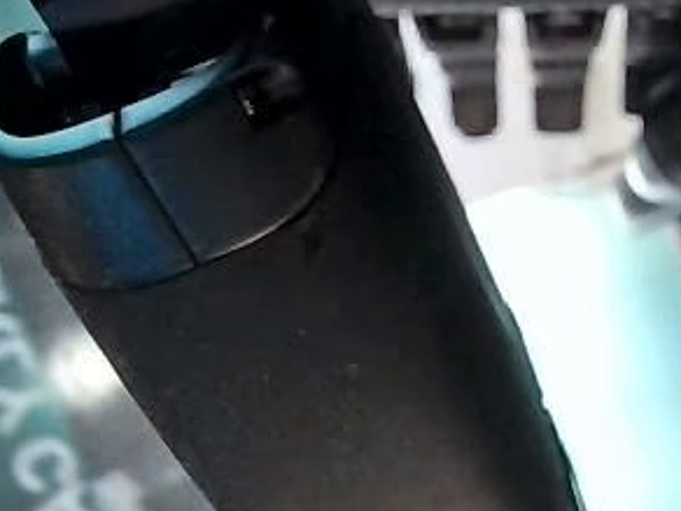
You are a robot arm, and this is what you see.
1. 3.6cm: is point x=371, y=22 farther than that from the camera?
yes
